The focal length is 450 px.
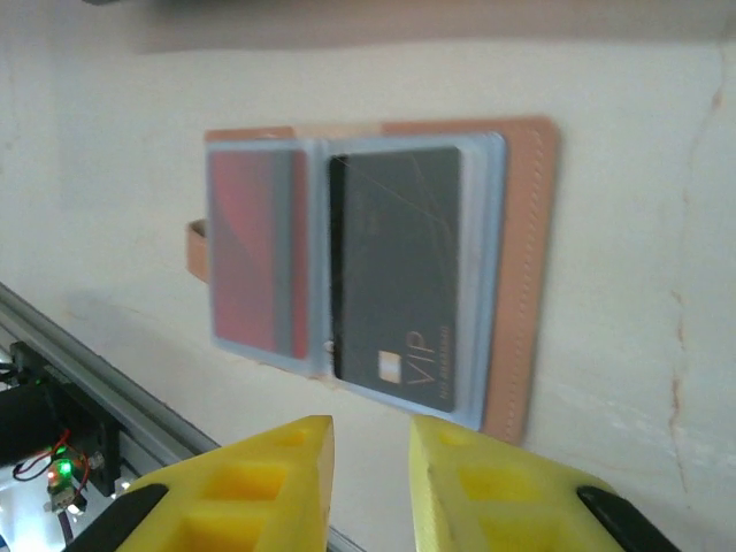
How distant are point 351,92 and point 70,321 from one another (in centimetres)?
32.6

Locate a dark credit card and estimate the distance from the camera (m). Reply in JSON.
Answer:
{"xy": [397, 270], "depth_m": 0.153}

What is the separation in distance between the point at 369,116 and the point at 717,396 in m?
0.13

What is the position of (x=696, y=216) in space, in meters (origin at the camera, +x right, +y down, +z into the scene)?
(0.082, -0.015, 0.111)

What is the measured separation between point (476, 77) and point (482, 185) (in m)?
0.03

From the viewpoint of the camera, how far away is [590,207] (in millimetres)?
124

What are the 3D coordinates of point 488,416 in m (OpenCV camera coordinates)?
(0.039, 0.045, 0.145)

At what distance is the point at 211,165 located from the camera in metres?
0.20

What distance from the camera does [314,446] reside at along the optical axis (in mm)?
75

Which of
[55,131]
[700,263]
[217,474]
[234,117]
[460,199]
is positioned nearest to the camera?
[217,474]

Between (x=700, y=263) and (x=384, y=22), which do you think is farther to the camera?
(x=384, y=22)

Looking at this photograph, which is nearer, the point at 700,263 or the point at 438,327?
the point at 700,263

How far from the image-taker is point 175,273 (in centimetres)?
25.7

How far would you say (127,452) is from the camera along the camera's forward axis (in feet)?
1.12

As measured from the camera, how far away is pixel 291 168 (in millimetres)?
175

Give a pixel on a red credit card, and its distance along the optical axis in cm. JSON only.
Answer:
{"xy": [255, 253], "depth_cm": 19.2}

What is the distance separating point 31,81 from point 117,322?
0.646 ft

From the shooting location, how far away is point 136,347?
0.992 ft

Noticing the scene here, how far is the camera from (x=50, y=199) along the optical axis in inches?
13.87
